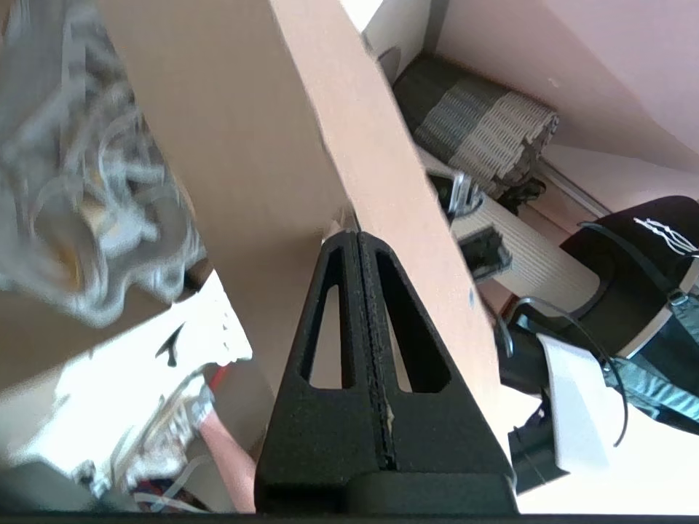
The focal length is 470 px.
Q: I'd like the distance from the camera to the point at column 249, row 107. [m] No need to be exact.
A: 0.16m.
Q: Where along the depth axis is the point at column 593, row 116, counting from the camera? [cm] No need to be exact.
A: 91cm.
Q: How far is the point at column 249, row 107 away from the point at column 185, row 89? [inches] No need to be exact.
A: 1in.
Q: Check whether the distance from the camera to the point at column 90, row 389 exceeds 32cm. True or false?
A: True.
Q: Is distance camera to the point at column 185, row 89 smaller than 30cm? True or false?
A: True.
